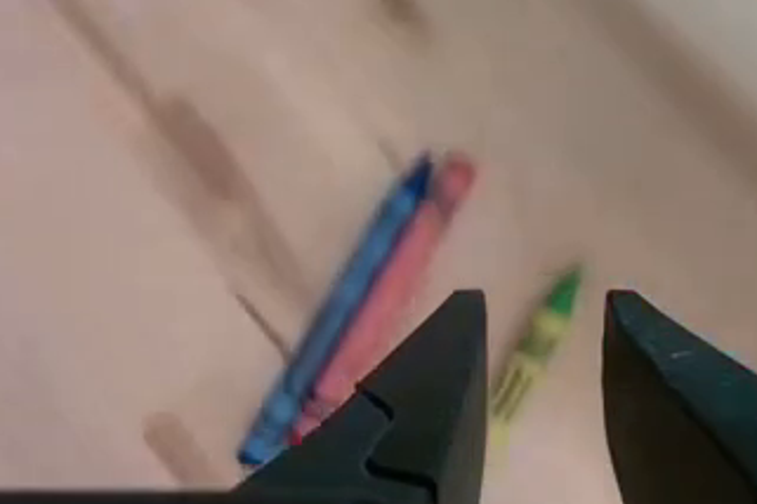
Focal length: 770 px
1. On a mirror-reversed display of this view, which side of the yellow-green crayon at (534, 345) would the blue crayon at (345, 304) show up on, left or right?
Right.
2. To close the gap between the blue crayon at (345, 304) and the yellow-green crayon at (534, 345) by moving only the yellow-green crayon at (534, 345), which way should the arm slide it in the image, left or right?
Left.
